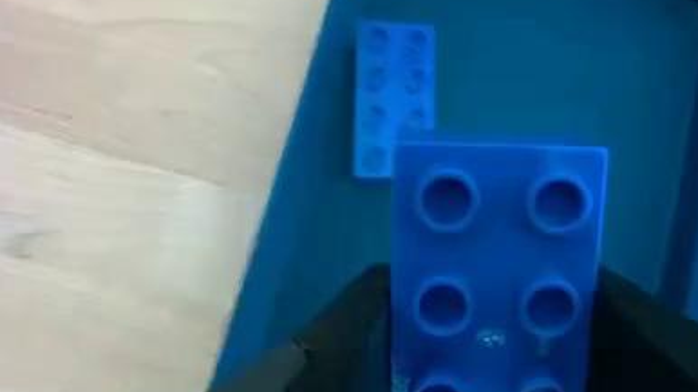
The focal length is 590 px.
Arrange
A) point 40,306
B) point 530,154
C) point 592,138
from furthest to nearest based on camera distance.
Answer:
point 592,138 → point 40,306 → point 530,154

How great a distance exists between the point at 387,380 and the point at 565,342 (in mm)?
28

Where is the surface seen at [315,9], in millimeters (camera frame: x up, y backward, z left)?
(77, -245, 13)

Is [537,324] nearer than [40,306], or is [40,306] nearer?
[537,324]

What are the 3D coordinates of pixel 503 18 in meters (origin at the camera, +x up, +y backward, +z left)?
(0.077, -0.248, -0.067)

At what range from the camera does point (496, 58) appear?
0.807ft

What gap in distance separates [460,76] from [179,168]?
4.65 inches

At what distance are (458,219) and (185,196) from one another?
0.167 meters

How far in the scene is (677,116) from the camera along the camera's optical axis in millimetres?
250

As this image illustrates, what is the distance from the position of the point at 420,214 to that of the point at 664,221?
205mm

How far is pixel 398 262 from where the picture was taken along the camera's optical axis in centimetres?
8.9

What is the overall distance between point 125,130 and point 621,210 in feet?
0.672

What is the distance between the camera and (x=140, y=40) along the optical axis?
0.238 metres

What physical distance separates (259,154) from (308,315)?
6.6 cm

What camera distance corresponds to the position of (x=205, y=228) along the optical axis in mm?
233

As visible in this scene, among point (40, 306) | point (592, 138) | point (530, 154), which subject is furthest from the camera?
point (592, 138)

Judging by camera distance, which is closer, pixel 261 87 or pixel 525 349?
pixel 525 349

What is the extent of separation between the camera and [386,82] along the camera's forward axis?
0.224 metres

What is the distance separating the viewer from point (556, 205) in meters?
0.084

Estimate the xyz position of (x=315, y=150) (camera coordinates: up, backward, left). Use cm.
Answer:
(1.8, -23.5, 1.2)

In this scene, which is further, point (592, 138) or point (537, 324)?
point (592, 138)

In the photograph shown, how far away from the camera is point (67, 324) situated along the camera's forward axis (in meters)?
0.225

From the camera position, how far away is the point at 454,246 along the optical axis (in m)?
0.087
